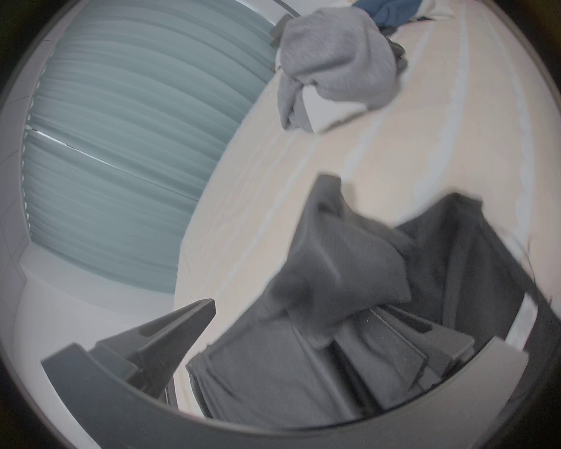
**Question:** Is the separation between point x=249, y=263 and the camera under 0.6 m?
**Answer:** yes

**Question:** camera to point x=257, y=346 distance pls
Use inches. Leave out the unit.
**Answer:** 6.0

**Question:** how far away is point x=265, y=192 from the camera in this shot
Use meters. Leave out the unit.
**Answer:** 0.258

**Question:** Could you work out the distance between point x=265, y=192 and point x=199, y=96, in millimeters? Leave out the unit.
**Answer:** 1222

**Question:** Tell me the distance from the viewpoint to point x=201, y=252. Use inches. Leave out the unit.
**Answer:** 19.3

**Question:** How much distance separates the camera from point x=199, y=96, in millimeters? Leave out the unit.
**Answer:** 833

